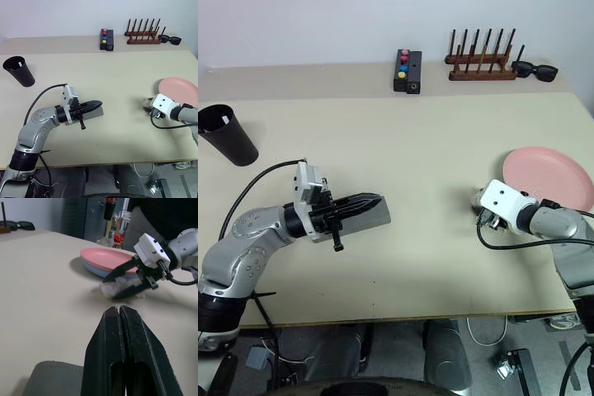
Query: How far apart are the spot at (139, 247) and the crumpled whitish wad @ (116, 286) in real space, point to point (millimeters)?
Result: Roughly 84 millimeters.
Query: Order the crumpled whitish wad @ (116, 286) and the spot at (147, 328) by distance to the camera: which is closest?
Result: The spot at (147, 328).
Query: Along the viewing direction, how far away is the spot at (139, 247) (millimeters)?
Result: Roughly 280 millimeters.
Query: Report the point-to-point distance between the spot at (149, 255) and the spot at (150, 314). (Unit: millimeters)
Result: Roughly 109 millimeters.
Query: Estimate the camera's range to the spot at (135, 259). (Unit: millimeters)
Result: Roughly 310 millimeters.
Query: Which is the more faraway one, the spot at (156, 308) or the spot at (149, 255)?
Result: The spot at (156, 308).
